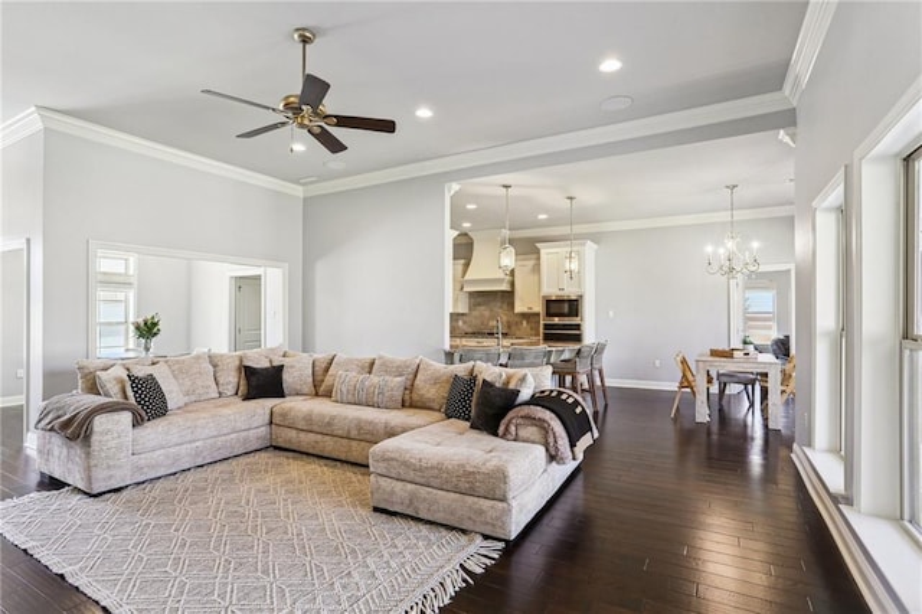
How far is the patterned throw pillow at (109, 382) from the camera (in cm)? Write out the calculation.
Endpoints: (116, 364), (116, 399)
Real size: about 29.0 cm
Size in pixels = 399 - 364 = 35 px
Focal length: about 480 px
Distance = focal length * real size / size in pixels = 480 * 29.0 / 35 = 397.7 cm
